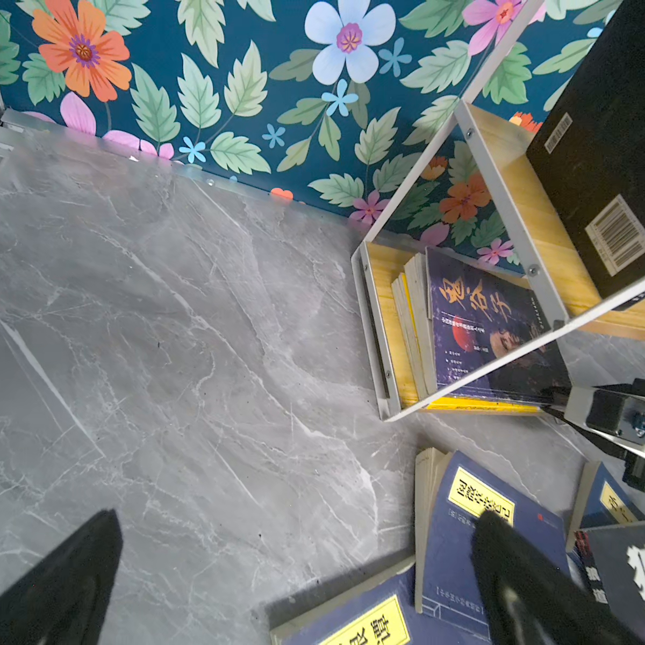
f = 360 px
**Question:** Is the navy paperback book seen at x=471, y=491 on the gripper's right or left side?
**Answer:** right

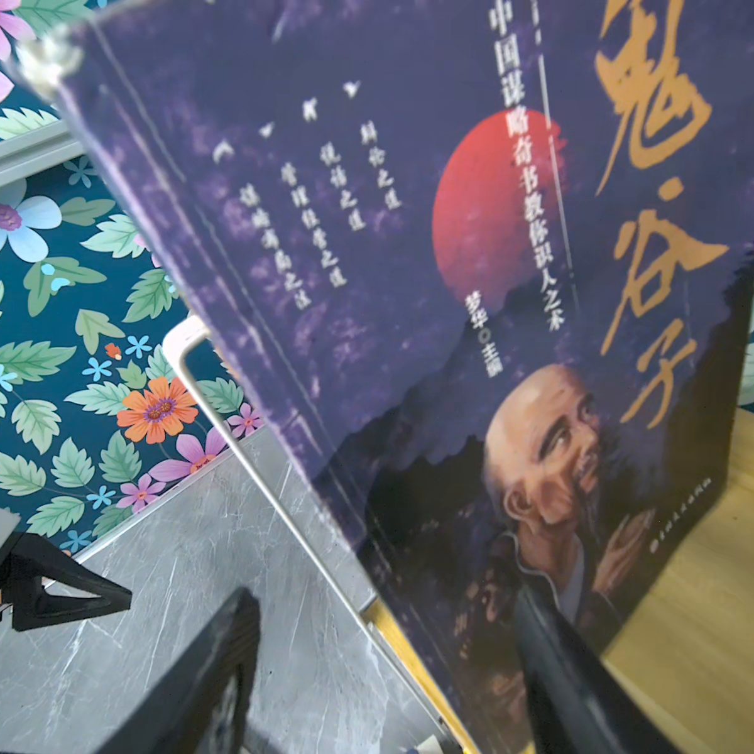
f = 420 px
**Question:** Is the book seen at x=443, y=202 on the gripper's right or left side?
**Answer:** right

